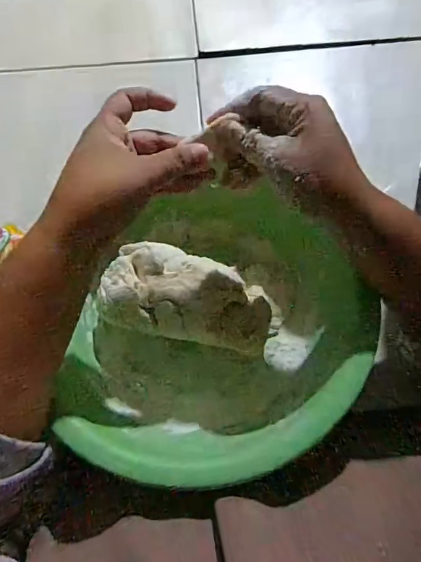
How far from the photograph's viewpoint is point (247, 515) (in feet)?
1.099

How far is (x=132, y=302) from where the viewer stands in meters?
0.384

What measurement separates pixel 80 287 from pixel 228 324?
13.9 centimetres

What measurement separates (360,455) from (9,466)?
0.269 m

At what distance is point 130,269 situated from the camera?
1.295ft

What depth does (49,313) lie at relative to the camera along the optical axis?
29.3cm

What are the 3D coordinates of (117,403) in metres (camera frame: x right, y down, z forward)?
(-0.085, 0.112, 0.379)

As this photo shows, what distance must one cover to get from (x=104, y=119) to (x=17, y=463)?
24.5cm

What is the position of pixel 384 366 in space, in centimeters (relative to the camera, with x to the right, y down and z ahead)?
(14.9, 7.3, 35.4)

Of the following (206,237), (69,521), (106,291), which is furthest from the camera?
(206,237)

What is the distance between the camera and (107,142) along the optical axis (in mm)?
292

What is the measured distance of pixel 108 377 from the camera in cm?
39.9

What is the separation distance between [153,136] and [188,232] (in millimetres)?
161

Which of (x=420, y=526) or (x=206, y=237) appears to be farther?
(x=206, y=237)

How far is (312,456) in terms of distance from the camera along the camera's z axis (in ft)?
1.163

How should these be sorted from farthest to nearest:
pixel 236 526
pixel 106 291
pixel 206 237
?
pixel 206 237 > pixel 106 291 > pixel 236 526

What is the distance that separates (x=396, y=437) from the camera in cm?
34.1

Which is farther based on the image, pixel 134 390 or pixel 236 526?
pixel 134 390

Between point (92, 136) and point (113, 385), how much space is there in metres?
0.227

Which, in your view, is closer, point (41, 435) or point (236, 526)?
point (41, 435)

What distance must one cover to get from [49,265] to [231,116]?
0.555 feet

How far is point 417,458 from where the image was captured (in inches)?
12.91

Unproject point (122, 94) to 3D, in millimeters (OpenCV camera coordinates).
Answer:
(-66, -139, 309)
